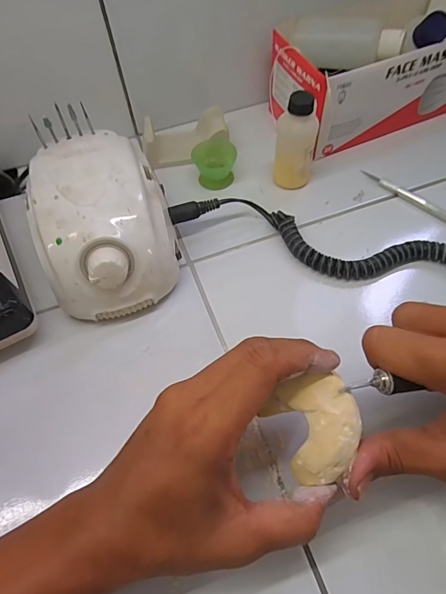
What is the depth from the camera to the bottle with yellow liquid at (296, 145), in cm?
36.0
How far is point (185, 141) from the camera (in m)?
0.398
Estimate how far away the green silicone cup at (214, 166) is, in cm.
39.6
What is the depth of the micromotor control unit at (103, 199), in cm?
32.4
